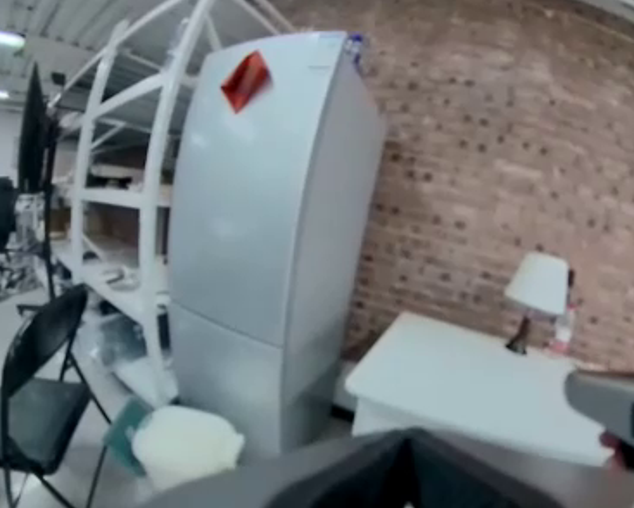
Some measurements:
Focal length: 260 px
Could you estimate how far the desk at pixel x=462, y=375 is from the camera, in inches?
~20.7 in
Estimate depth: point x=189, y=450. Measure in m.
~0.597 m
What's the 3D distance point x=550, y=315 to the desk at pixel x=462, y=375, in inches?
~16.3 in
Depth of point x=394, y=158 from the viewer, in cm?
~110.9 cm
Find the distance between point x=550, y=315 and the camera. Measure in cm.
~59.6 cm
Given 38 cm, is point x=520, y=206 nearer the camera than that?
No
